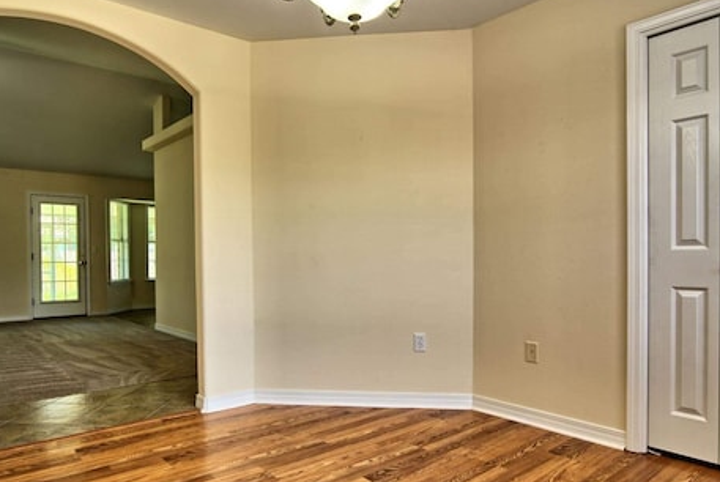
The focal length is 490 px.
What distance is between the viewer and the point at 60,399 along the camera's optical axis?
3405 millimetres

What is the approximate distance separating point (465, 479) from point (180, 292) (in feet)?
16.4

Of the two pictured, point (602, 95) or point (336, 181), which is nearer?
point (602, 95)

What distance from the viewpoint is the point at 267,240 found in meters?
3.47

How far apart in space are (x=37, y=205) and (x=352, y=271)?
710 centimetres

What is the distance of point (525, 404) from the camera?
3075 mm

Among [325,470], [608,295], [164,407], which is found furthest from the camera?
[164,407]

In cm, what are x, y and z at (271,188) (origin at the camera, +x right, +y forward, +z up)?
(-64, 347, 37)

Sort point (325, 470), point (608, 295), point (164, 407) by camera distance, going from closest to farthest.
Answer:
point (325, 470), point (608, 295), point (164, 407)

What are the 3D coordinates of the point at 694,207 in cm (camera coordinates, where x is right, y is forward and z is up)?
(159, 249, 16)

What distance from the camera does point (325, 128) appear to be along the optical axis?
135 inches

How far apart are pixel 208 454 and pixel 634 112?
9.28ft

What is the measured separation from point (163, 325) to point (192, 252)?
4.54ft

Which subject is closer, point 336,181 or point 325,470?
point 325,470

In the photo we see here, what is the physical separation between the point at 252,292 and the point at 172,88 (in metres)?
4.18

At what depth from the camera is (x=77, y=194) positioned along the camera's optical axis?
831cm

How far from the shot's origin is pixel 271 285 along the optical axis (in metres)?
3.47

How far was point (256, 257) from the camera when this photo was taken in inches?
137

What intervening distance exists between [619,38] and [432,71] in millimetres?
1103

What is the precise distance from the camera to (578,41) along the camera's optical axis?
2.91 meters

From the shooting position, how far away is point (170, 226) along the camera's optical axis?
254 inches

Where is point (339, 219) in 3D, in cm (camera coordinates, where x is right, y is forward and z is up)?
(-15, 341, 14)

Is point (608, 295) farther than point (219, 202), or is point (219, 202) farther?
point (219, 202)
